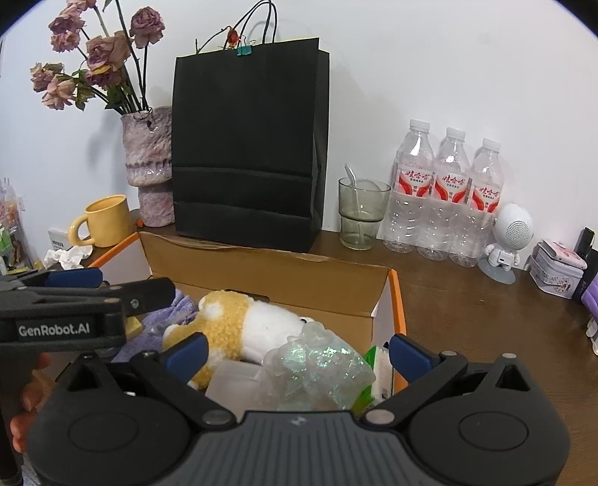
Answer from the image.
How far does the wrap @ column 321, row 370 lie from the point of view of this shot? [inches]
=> 6 inches
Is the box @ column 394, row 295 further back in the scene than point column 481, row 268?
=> No
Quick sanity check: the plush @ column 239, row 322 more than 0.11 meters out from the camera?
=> Yes
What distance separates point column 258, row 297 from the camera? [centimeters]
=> 33 centimeters
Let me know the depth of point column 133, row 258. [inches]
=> 13 inches
